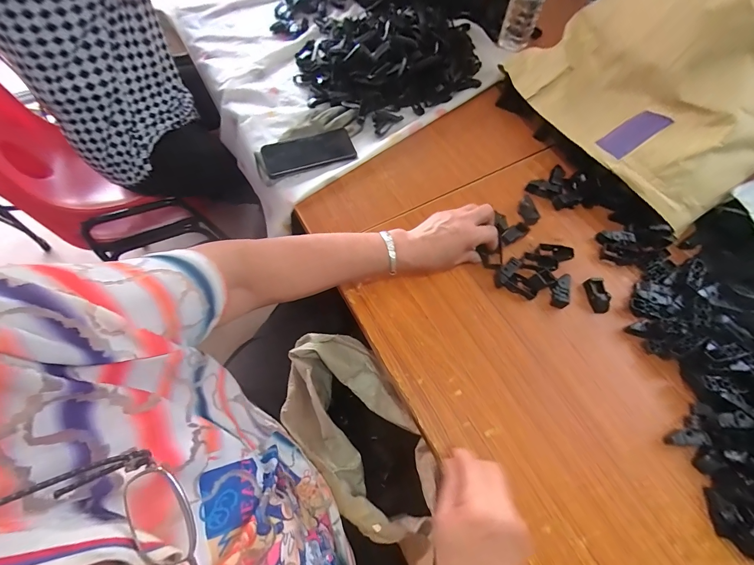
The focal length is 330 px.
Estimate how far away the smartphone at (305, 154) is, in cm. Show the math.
Edge pixels: (257, 166), (351, 141)
Actual span parallel to the image plane ≈ 17.5 cm
Apparent span = √((351 - 257)² + (166 - 141)²) = 97 px
Depth = focal length · actual span / apparent span = 330 · 17.5 / 97 = 59.5 cm
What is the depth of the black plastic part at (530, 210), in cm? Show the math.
Edge pixels: (521, 199), (535, 224)
Actual span parallel to the image plane ≈ 4.7 cm
Apparent span = √((535 - 521)² + (224 - 199)²) = 29 px
Depth = focal length · actual span / apparent span = 330 · 4.7 / 29 = 53.5 cm
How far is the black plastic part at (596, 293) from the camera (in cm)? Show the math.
Edge pixels: (589, 278), (606, 312)
Actual span parallel to the image plane ≈ 5.6 cm
Apparent span = √((606 - 589)² + (312 - 278)²) = 38 px
Depth = focal length · actual span / apparent span = 330 · 5.6 / 38 = 48.6 cm
